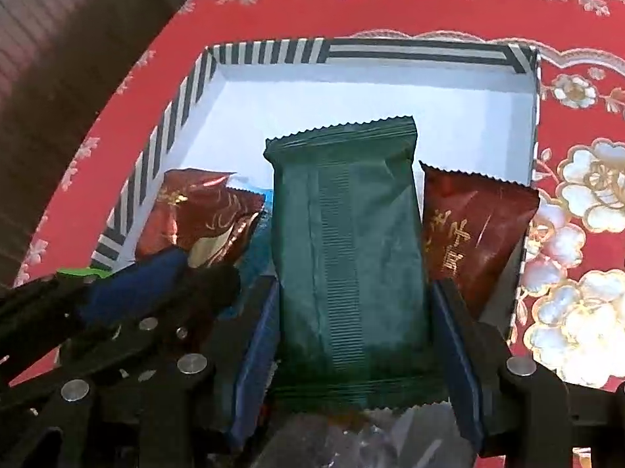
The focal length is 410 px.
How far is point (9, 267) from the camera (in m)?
0.412
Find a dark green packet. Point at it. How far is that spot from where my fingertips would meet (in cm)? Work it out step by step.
Where the fingertips would meet: pixel (357, 304), depth ≈ 12.9 cm
Dark green packet: pixel (346, 221), depth ≈ 12.2 cm
Forward = object depth - fingertip depth = 12.2 - 12.9 = -0.7 cm
Right of the fingertips ≈ -0.3 cm
Down from the fingertips ≈ -2.8 cm
Total distance = sqrt(forward^2 + right^2 + down^2) = sqrt((-0.7)^2 + (-0.3)^2 + (-2.8)^2) = 2.9 cm
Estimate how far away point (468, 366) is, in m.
0.078
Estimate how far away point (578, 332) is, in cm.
15.7
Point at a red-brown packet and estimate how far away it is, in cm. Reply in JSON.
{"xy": [200, 215], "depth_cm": 21.0}
